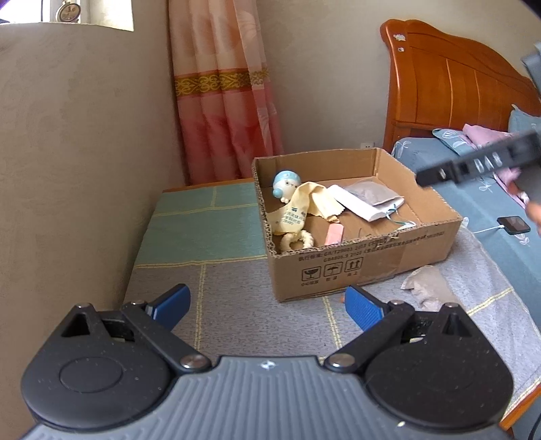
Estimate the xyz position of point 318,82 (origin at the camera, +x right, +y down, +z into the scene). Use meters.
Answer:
(0.240, -0.679, 1.032)

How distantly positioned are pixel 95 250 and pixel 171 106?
55.0cm

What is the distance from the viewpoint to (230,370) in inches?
2.17

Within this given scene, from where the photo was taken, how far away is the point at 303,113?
1117mm

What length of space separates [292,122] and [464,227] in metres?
0.961

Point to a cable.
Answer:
(489,229)

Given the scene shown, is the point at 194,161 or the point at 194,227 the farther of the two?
the point at 194,161

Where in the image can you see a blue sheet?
(490,210)

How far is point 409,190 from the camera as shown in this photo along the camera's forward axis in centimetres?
36.8

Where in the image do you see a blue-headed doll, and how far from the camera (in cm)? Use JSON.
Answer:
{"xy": [286, 188], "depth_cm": 38.8}

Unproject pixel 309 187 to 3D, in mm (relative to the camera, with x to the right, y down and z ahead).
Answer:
(64, -60, 376)

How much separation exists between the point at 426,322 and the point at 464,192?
2.797 ft

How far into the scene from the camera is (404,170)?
1.216 ft

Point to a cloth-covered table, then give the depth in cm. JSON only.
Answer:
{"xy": [237, 305], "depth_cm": 28.0}

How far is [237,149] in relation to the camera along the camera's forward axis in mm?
772

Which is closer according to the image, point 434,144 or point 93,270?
point 93,270

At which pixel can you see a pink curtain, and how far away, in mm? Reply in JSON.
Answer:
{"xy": [223, 102], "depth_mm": 687}

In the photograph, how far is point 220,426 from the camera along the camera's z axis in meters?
0.038

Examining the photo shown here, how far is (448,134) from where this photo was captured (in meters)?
0.912

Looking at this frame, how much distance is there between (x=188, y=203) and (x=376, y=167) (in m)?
0.372

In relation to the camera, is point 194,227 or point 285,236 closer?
point 285,236

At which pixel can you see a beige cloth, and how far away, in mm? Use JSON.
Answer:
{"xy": [428, 286], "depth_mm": 249}

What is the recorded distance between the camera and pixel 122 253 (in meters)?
0.327
